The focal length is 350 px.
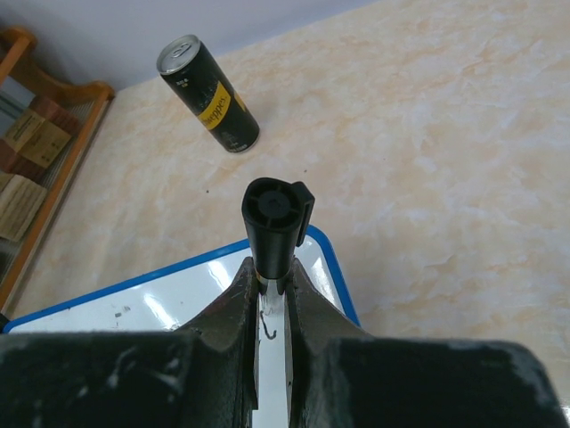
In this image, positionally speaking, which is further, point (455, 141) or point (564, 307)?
point (455, 141)

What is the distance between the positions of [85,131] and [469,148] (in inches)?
25.02

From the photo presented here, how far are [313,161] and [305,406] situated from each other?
0.368 meters

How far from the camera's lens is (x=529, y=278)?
0.897 feet

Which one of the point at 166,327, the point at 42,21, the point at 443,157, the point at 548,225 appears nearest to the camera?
the point at 166,327

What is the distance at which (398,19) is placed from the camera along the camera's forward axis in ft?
1.522

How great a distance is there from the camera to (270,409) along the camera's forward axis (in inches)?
8.93

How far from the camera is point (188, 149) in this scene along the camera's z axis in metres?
0.523

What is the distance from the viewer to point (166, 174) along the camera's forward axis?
519 mm

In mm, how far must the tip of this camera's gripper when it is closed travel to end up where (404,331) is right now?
195

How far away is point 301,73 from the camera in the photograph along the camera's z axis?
49.5 centimetres

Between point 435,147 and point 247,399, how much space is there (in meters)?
0.339

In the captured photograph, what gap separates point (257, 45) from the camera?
57.0 cm

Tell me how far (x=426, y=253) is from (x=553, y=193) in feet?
0.380

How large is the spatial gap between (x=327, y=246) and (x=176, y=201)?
330mm

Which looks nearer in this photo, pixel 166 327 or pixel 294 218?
pixel 294 218

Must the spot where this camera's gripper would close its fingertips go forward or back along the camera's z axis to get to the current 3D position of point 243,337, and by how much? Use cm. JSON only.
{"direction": "back", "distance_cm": 7.5}

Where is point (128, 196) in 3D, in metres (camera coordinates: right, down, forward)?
(-0.239, -0.031, 0.532)

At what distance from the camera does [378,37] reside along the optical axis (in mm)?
464

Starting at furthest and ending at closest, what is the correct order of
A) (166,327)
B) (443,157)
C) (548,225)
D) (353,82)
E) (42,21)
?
(42,21) → (353,82) → (443,157) → (548,225) → (166,327)

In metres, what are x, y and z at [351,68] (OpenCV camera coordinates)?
(0.088, -0.197, 0.460)

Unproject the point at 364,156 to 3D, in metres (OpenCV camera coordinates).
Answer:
(0.089, -0.067, 0.388)

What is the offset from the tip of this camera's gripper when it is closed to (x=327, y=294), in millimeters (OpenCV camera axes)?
(29, 26, 58)

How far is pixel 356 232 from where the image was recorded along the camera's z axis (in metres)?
0.353

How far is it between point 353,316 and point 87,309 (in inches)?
7.89

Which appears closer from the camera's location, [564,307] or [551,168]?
[564,307]

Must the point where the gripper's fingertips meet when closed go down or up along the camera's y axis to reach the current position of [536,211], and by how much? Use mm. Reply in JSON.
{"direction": "up", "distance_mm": 25}
